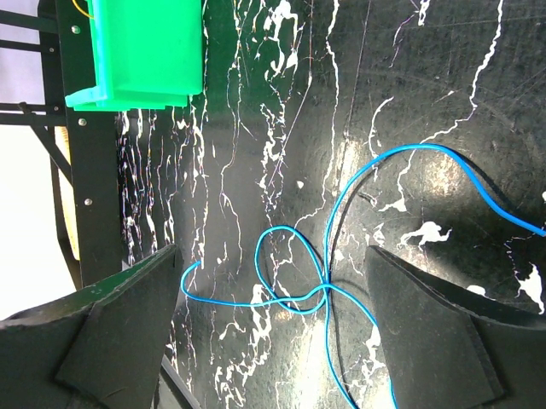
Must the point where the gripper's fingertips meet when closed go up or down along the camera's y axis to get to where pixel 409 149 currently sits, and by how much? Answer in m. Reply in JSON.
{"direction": "up", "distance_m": 0.046}

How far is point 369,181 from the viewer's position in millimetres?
169

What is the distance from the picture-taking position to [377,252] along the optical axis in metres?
0.130

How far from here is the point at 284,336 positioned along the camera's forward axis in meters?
0.239

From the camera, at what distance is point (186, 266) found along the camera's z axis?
1.145 ft

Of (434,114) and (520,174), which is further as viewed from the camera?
(434,114)

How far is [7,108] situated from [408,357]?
0.694m

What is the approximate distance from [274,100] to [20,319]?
181mm

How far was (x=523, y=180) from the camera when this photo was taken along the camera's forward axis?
0.393ft

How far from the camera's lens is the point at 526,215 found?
0.121 metres

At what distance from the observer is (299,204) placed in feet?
0.685

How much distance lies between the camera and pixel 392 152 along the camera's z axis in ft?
0.507

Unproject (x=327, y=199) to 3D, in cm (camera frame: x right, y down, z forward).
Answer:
(2.9, -0.5, 19.2)

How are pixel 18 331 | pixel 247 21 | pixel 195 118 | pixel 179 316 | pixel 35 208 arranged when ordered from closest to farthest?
pixel 18 331 → pixel 247 21 → pixel 195 118 → pixel 179 316 → pixel 35 208

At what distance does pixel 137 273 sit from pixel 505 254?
134 mm

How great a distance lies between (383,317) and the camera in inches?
4.84

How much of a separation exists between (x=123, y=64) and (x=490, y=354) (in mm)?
250

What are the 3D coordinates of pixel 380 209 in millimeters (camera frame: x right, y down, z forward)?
(52, 1, 166)

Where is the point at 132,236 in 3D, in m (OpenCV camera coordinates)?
(-0.204, 0.040, 0.472)

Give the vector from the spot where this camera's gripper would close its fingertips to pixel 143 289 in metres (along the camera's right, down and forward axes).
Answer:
(-0.040, 0.006, -0.045)

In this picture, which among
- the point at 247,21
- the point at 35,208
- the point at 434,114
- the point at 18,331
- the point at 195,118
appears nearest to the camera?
the point at 18,331

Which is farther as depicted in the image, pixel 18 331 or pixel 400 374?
pixel 400 374

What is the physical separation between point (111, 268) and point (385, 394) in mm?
387

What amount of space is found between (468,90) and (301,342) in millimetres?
177

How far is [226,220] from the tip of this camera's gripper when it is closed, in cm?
13.3

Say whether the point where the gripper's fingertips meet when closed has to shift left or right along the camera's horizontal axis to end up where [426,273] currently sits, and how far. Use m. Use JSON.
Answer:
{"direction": "right", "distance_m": 0.049}

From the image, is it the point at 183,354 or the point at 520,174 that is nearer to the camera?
the point at 520,174
